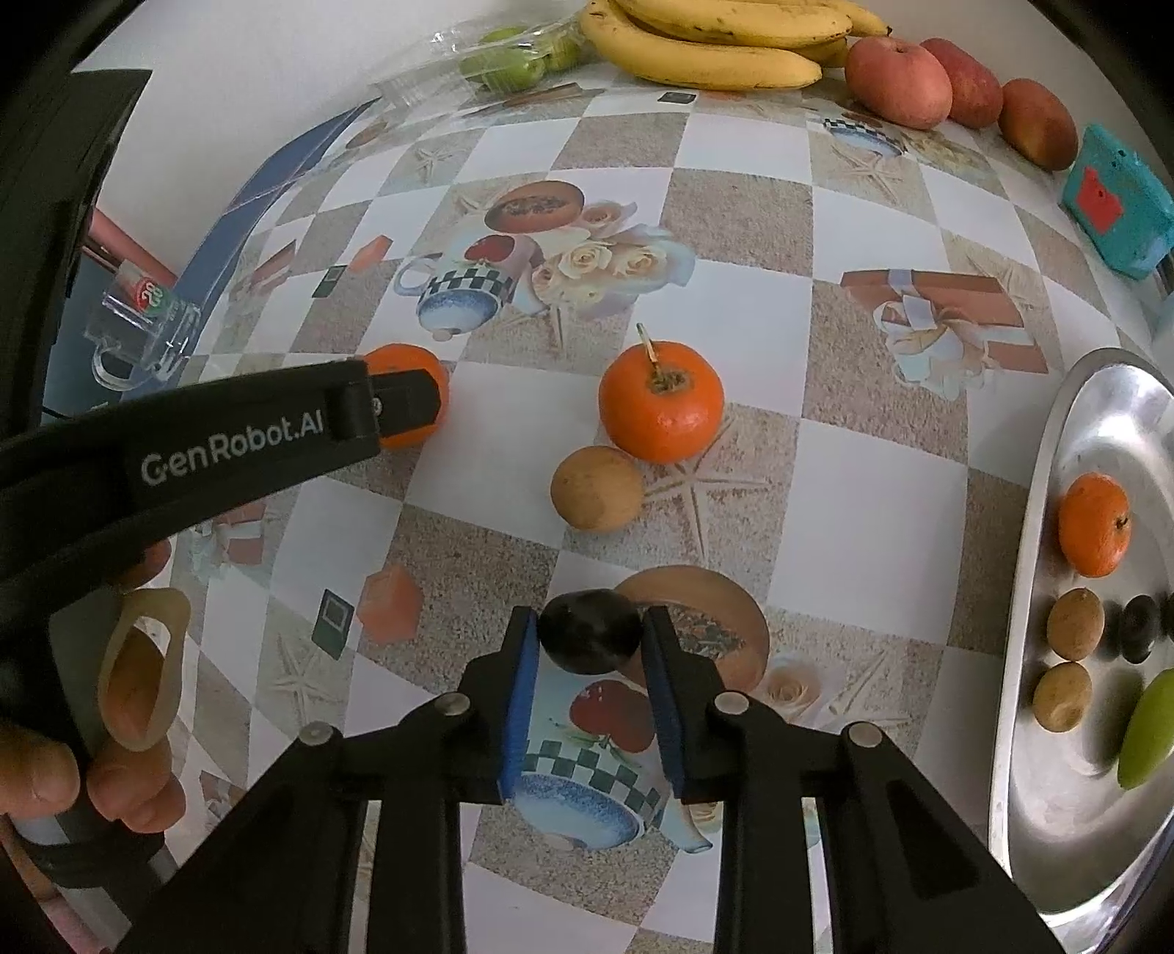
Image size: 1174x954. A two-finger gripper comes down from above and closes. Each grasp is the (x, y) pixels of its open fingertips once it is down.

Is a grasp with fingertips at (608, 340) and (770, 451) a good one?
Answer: Yes

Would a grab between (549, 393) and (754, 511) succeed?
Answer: Yes

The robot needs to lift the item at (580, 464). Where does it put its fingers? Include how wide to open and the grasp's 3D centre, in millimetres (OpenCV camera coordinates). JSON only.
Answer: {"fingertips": [[569, 412], [729, 495]], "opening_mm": 57, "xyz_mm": [18, -16, 133]}

